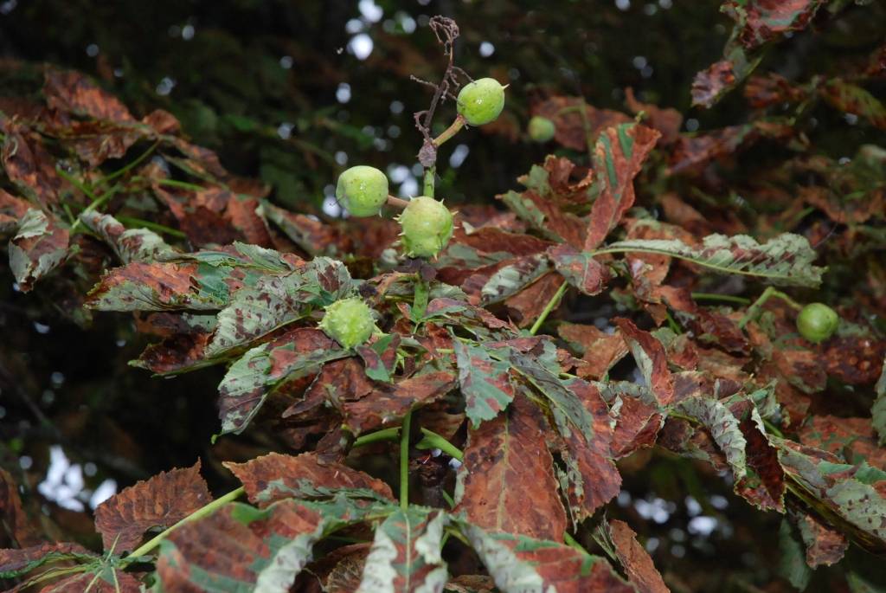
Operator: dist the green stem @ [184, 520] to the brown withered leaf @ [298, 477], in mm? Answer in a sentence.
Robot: A string stretched from the green stem @ [184, 520] to the brown withered leaf @ [298, 477] would measure 69 mm.
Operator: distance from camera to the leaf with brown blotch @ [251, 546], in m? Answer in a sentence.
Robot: Relative to the camera, the leaf with brown blotch @ [251, 546] sits at a depth of 0.687 m.
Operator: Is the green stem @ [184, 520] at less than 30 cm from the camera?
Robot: No
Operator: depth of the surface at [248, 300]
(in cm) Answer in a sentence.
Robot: The camera sees the surface at [248, 300] at a depth of 78.7 cm.
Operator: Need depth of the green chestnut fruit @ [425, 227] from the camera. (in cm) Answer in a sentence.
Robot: The camera is separated from the green chestnut fruit @ [425, 227] by 76.5 cm.
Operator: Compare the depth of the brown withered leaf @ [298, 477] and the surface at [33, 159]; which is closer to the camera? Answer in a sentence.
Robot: The nearer to the camera, of the brown withered leaf @ [298, 477] and the surface at [33, 159], is the brown withered leaf @ [298, 477].
